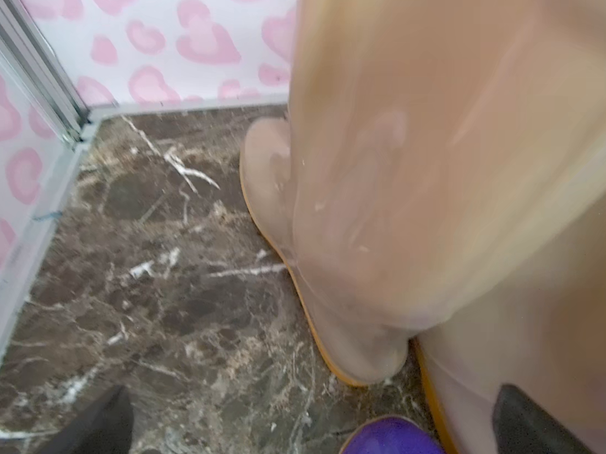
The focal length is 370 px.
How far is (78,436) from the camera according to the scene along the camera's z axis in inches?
3.17

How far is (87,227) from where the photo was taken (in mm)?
360

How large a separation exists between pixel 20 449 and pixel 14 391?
0.041 meters

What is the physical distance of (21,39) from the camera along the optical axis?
1.235ft

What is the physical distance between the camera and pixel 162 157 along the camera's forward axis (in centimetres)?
40.1

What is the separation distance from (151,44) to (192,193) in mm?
180

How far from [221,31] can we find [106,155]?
0.596 feet

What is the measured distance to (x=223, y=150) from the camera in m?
0.399

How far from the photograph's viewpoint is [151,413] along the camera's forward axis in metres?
0.271

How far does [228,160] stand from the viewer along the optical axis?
0.390 meters

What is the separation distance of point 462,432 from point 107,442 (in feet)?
0.598

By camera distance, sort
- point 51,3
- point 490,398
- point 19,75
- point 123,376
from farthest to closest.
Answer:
point 19,75 → point 51,3 → point 123,376 → point 490,398

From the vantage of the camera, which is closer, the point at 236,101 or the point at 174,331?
the point at 174,331

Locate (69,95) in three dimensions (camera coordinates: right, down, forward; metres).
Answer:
(-0.289, -0.155, 0.452)

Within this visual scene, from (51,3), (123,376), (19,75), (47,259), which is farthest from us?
(19,75)

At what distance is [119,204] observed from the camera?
372mm

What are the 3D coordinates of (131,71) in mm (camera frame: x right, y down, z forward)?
(-207, -178, 439)

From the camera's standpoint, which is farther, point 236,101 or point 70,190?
point 236,101

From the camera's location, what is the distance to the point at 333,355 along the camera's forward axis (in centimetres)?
24.4

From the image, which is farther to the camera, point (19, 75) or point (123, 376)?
point (19, 75)

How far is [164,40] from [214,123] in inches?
4.06

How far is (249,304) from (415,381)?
0.136 meters

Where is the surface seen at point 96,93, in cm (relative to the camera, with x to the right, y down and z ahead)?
(-26.2, -16.1, 46.3)
